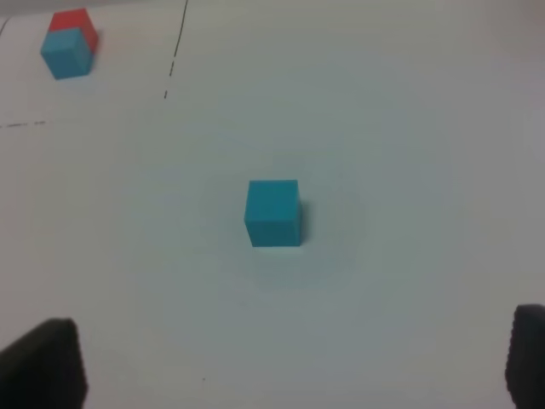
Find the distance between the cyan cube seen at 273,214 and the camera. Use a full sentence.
Along the camera's viewing axis, the cyan cube seen at 273,214 is 40.4 cm out.
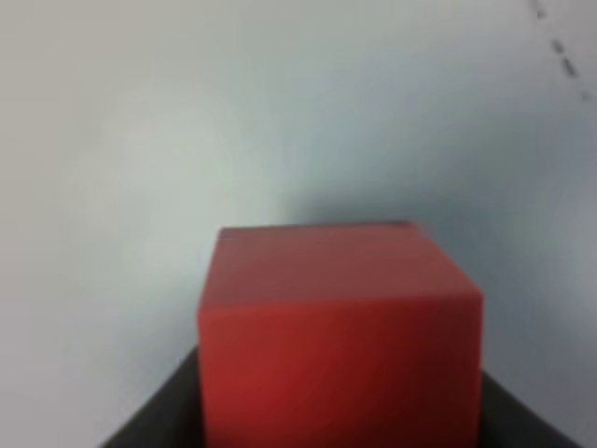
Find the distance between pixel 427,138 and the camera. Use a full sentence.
Along the camera's viewing axis, pixel 427,138 is 17.3 cm out.
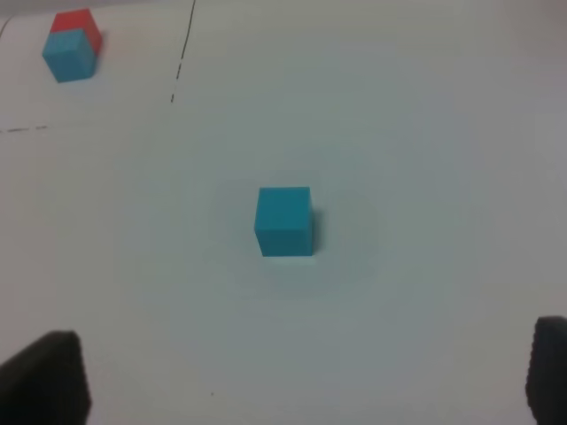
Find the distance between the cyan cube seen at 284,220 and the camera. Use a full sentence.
Along the camera's viewing axis, the cyan cube seen at 284,220 is 40.5 cm out.
